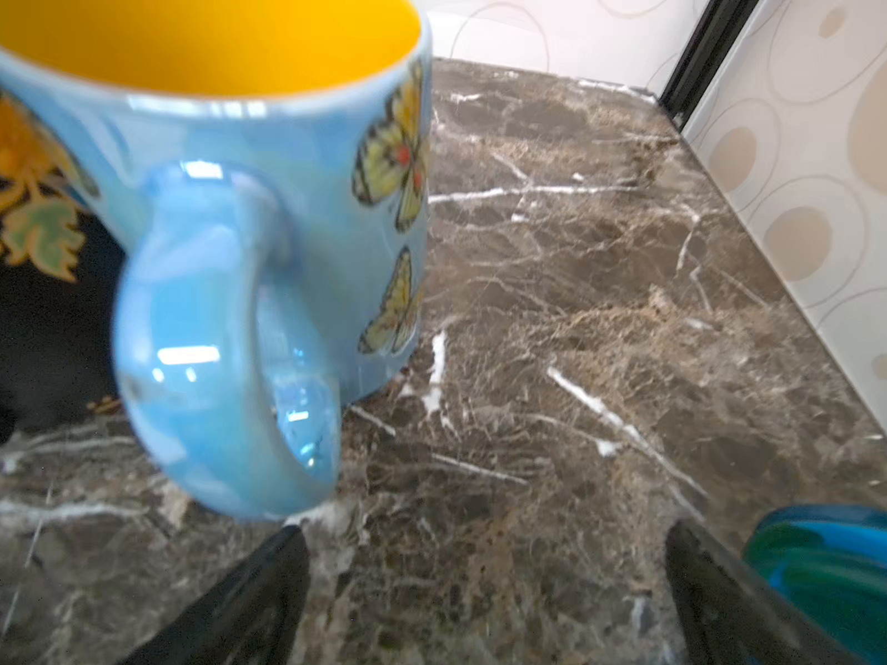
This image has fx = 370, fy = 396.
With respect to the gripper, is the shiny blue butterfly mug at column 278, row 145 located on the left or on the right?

I'd say left.

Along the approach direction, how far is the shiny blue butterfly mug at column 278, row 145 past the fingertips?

0.008 meters.

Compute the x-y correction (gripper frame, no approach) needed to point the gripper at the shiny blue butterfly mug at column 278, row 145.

It's 0.034 meters to the left and 0.085 meters up.

